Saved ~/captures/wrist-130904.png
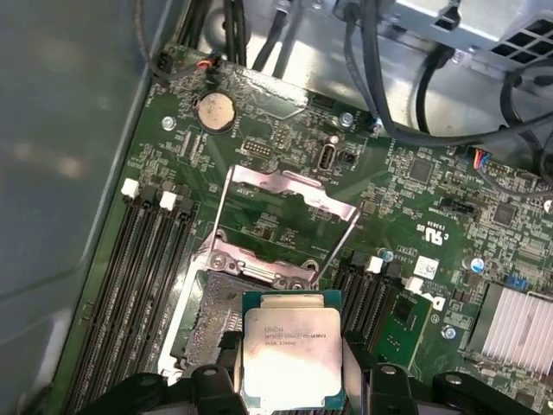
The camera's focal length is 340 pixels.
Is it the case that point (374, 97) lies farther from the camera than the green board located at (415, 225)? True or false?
False
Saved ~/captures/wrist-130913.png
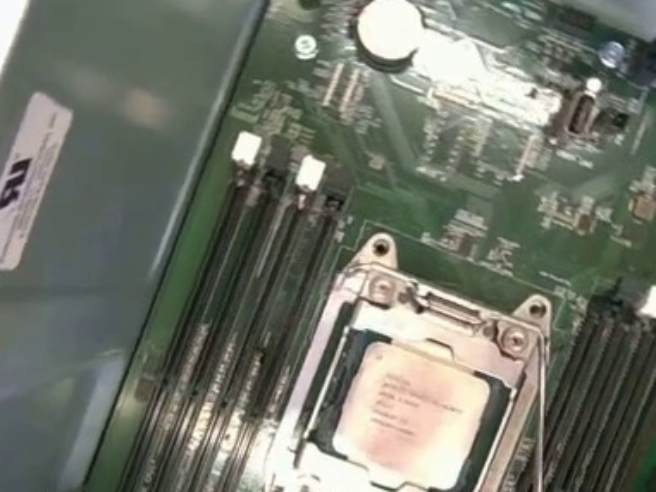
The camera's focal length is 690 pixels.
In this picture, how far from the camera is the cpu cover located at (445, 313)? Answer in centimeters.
21.8 centimetres
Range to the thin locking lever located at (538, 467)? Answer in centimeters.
21.8 centimetres
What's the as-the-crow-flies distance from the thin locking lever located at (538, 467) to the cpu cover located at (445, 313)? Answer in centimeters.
6.0 centimetres
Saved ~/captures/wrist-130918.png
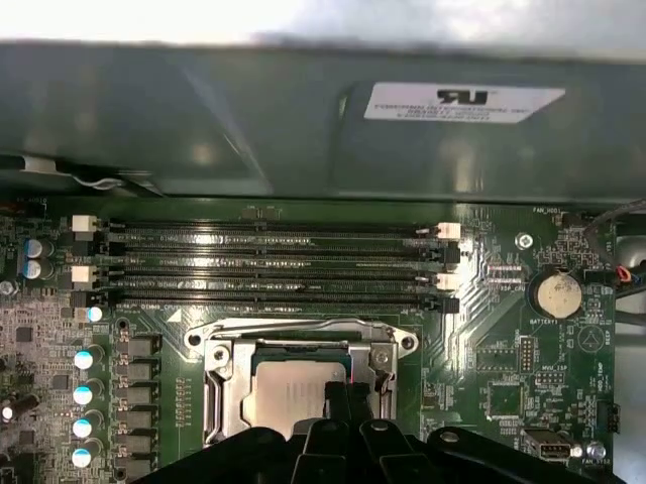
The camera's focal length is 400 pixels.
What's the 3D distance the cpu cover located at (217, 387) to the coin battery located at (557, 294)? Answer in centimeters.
15.3 centimetres
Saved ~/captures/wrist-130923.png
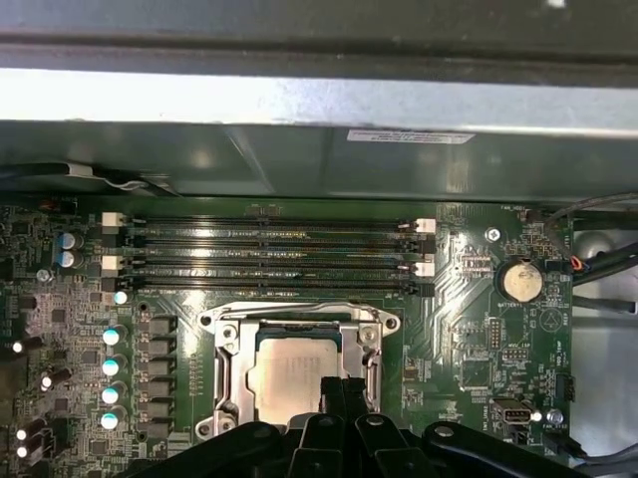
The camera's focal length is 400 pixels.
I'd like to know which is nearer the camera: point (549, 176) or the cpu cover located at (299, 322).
Point (549, 176)
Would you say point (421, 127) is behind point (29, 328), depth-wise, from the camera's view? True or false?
False
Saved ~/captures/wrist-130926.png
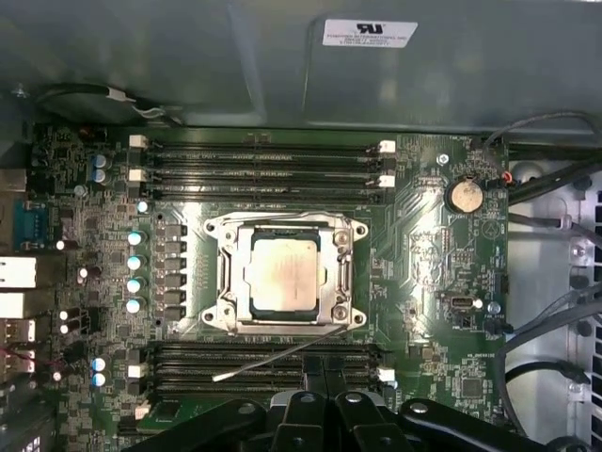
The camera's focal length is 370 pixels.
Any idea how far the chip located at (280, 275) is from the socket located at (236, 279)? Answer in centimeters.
2.7 centimetres
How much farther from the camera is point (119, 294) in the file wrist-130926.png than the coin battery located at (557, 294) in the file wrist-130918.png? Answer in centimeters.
5.8 centimetres
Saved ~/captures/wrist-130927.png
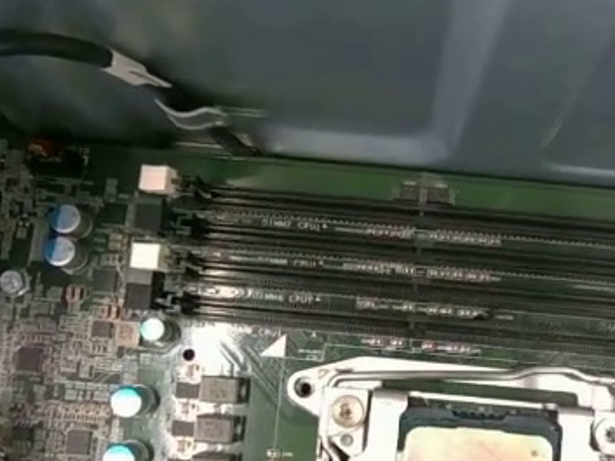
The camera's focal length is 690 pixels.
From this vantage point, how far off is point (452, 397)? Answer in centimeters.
17.5 centimetres
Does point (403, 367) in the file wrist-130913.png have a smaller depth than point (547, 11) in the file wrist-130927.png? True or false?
False
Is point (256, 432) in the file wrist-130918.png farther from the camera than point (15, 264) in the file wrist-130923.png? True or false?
False
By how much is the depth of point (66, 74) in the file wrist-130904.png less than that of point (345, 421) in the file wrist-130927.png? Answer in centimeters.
5.3 centimetres
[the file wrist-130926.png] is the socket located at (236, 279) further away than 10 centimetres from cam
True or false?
True
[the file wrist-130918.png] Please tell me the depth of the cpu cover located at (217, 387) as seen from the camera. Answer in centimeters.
17.1 centimetres
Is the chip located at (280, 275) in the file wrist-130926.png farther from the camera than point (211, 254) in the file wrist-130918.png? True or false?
True
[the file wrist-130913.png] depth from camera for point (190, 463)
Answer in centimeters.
22.1 centimetres
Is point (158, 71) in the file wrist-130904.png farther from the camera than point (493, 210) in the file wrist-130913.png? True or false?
False
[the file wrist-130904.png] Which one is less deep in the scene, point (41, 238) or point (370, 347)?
Point (41, 238)
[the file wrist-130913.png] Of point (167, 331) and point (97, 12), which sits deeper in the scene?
Point (167, 331)
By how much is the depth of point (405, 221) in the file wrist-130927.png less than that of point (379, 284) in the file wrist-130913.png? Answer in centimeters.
2.9 centimetres
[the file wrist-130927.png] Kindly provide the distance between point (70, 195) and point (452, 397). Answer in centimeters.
11.9 centimetres
